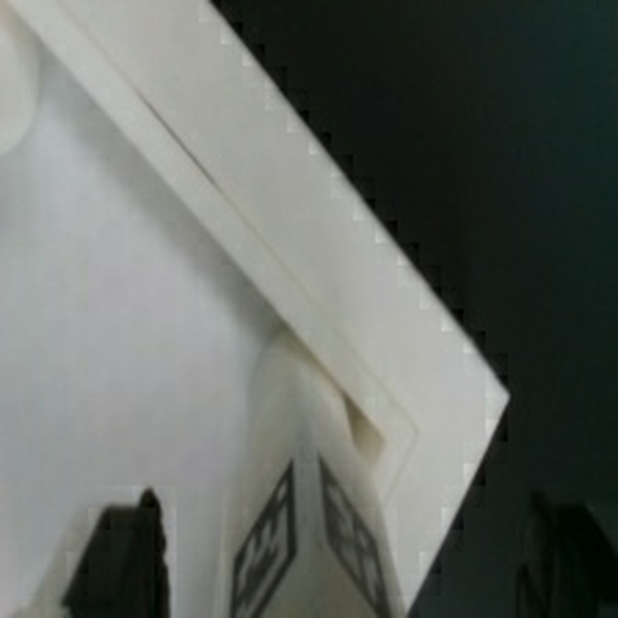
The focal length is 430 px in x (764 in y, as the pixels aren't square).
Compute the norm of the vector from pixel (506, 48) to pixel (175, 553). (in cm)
~15.3 cm
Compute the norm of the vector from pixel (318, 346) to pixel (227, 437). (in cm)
~4.9 cm
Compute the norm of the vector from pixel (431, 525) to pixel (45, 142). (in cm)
~13.8 cm
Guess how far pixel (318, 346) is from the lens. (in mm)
Roughly 125 mm from the viewpoint.
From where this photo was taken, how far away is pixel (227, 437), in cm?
Approximately 15.7 cm.
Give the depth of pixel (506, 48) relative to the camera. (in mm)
Somewhere near 144 mm.
